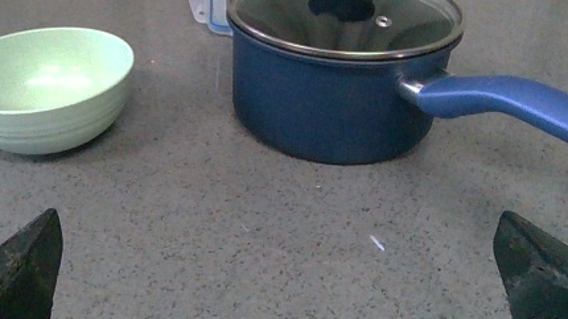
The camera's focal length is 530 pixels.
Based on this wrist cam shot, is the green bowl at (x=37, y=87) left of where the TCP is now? yes
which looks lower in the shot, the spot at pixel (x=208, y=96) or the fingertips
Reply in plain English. The fingertips are lower in the shot.
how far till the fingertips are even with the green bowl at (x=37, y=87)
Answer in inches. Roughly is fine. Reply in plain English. The forward distance from the fingertips along the approach axis to the green bowl at (x=37, y=87) is 12 in.
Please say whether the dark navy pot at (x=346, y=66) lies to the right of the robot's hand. yes
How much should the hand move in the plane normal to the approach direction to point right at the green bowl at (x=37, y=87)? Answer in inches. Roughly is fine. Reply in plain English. The in-plane displacement from the gripper axis to the green bowl at (x=37, y=87) amounts to 6 in left and 5 in down.
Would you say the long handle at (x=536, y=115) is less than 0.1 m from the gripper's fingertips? no
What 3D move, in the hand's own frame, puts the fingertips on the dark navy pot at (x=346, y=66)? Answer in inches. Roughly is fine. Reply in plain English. The TCP reaches the dark navy pot at (x=346, y=66) after a tool-frame translation of 3 in right, 3 in down and 8 in forward.
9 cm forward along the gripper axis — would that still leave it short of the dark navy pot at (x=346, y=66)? yes
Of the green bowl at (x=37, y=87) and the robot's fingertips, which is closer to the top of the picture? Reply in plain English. The green bowl at (x=37, y=87) is closer to the top edge than the robot's fingertips.
